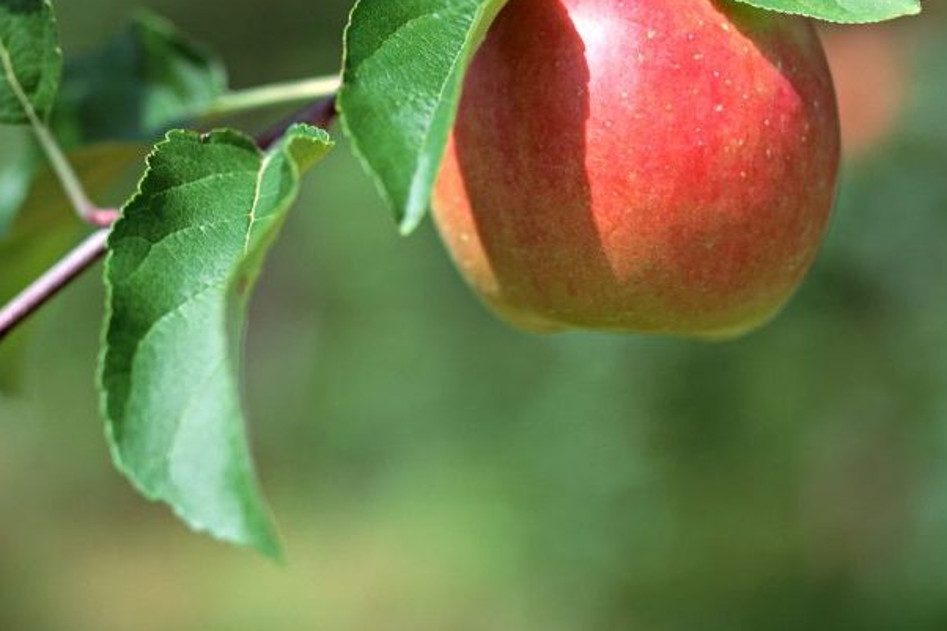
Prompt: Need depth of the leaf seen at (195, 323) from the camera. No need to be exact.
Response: roughly 14 in

